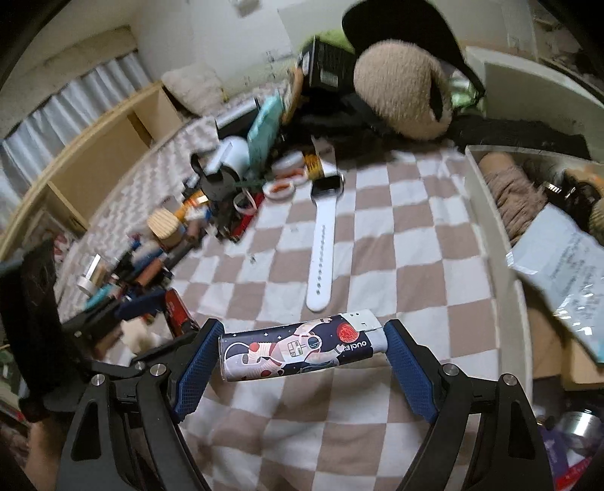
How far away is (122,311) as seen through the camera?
159mm

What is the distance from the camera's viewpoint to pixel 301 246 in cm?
22.4

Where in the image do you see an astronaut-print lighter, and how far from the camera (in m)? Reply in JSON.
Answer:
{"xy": [302, 348], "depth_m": 0.101}

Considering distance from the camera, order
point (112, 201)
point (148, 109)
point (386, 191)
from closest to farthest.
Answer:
point (386, 191) < point (112, 201) < point (148, 109)

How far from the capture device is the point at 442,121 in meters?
0.234

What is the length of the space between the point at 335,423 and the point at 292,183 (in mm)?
266

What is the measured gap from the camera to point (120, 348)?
0.734ft

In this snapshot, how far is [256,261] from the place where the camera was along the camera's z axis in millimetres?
234

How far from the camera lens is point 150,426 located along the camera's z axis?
0.140 ft

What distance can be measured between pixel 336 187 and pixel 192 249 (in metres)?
0.210

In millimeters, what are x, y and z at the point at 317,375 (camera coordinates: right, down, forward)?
(9, 78, 145)

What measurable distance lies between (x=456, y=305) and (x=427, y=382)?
3.85 inches

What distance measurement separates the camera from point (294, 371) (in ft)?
0.316

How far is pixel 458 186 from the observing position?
0.201 m

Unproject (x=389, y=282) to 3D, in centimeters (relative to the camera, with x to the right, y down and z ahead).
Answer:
(6.4, 1.7, 16.9)

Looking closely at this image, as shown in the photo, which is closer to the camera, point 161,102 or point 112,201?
point 112,201

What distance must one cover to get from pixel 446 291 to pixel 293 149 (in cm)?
31.2

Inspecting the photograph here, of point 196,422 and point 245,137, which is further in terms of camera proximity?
point 245,137

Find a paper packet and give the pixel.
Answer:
(559, 261)

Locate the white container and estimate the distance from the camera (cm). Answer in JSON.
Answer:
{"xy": [487, 212], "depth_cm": 13.8}
